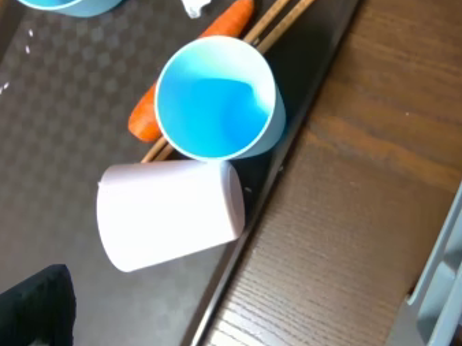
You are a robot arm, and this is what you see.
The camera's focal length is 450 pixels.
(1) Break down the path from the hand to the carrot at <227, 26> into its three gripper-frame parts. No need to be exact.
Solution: 4 centimeters left / 1 centimeter up / 27 centimeters forward
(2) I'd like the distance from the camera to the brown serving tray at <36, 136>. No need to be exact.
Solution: 39 centimeters
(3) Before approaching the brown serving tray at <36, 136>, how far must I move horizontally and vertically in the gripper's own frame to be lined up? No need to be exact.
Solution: 22 centimeters left / 9 centimeters down
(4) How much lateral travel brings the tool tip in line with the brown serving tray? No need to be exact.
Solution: 22 centimeters left
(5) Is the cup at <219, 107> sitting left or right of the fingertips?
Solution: left
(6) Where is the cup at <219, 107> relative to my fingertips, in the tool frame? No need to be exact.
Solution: 5 centimeters left / 4 centimeters down / 24 centimeters forward
